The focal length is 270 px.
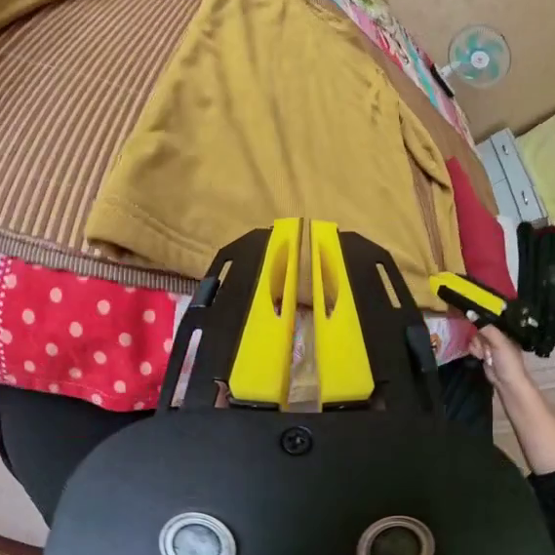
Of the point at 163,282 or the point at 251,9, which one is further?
the point at 251,9

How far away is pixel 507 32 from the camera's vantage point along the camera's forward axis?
0.95 meters

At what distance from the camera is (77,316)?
17.1cm

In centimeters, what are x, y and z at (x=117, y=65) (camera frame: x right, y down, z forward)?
(-17.5, -20.5, 20.3)

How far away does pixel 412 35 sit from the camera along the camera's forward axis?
1.24 metres

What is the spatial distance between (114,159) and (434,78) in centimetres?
185.7

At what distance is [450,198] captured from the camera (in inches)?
23.31

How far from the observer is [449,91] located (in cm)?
127.9

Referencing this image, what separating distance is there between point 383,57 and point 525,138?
2.34m

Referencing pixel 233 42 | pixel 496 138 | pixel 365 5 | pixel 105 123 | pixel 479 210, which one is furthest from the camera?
pixel 496 138

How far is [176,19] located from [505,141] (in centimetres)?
289.5

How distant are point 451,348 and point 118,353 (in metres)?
0.60

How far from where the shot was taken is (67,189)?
17.7 centimetres

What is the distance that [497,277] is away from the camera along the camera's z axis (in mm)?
603

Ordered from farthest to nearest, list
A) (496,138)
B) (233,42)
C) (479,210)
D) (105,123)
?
(496,138) → (479,210) → (233,42) → (105,123)

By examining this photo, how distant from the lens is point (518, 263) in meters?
0.70

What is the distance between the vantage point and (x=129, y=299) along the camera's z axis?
0.20 metres

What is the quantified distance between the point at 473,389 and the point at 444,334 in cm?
26.0

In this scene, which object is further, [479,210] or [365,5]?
[365,5]

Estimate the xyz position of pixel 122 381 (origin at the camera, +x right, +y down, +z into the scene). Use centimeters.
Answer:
(-11.4, 8.0, 18.3)

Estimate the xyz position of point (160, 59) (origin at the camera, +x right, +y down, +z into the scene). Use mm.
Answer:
(-142, -235, 232)

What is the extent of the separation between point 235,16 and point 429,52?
1964 mm

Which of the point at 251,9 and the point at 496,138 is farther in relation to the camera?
the point at 496,138
